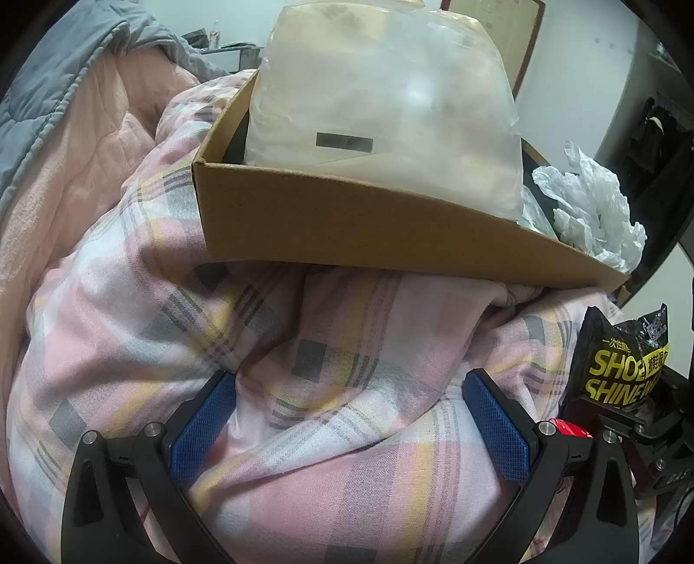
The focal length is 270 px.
### what depth is the spot at pixel (x=423, y=162) at
Use cm. Number only.
6.0

### Range to the spot at pixel (x=419, y=263) (cm)? Number only.
8.8

### What's farther from the viewpoint: the spot at pixel (x=549, y=187) or the spot at pixel (x=207, y=257)?
spot at pixel (x=549, y=187)

### How far apart are the spot at pixel (x=419, y=263) and the spot at pixel (x=207, y=257) in real space, point to point (cm)? Number only.
7.6

### the depth at the spot at pixel (x=496, y=162) (cm)? Number only.
6.1

